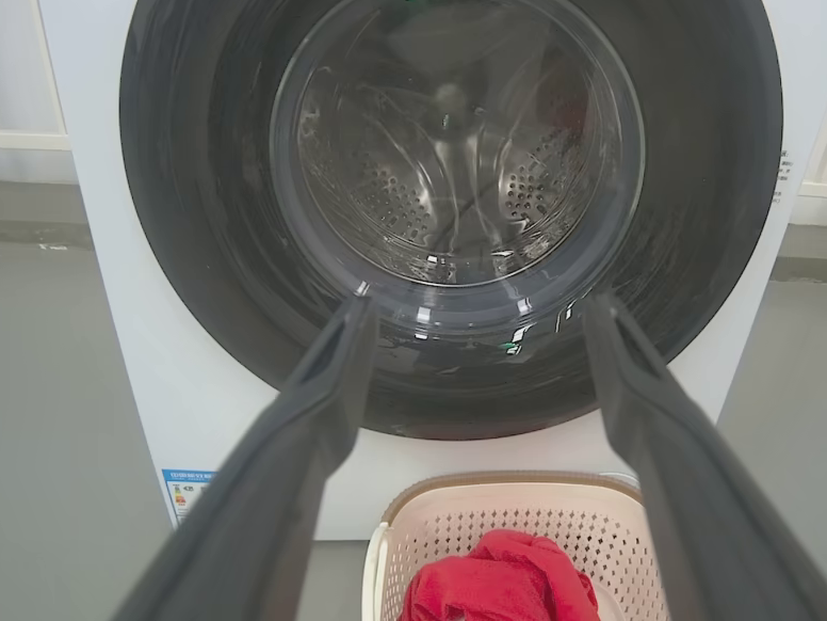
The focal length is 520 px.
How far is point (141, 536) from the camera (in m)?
0.62
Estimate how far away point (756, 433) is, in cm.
88.7
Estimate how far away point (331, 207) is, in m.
0.47
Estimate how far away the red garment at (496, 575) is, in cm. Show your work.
True size ≈ 16.4 cm
Endpoints: (416, 575), (585, 575)
Apparent size = 585 - 416 = 169 px
Distance from the camera = focal length * true size / apparent size = 520 * 16.4 / 169 = 50.5 cm
